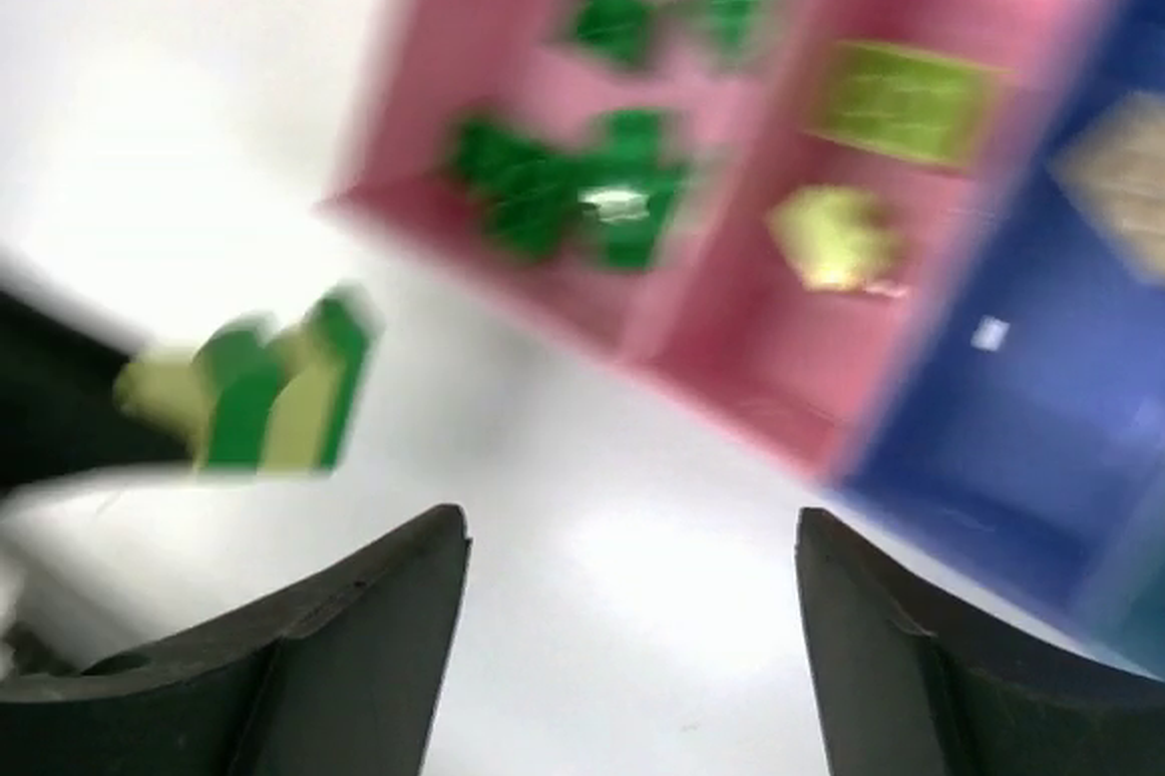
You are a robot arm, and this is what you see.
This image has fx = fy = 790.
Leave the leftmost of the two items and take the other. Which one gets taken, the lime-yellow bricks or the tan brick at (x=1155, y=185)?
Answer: the tan brick
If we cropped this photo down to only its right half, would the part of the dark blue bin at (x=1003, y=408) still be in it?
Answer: yes
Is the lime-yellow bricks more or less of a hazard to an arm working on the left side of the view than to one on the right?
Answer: less
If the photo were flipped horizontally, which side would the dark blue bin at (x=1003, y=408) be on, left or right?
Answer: left
